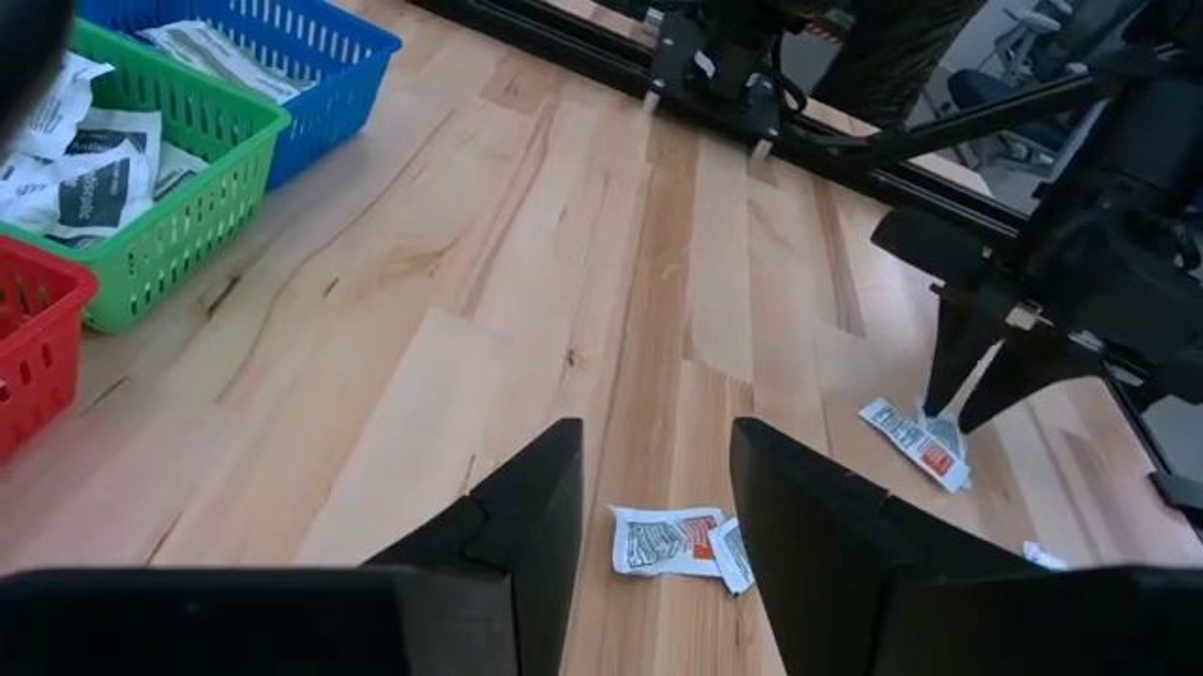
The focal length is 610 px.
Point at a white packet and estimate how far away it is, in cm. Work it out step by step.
Location: (662, 543)
Opposite edges: (665, 572), (667, 512)
Apparent size = sqrt((667 - 665)^2 + (572 - 512)^2) = 60 px
Real size: about 2.5 cm
Distance from the camera = focal length * real size / apparent size = 610 * 2.5 / 60 = 25.4 cm
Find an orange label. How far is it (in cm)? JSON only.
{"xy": [700, 524], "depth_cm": 26.5}
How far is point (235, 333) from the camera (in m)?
0.25
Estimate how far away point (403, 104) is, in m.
0.40
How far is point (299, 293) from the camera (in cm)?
27.4
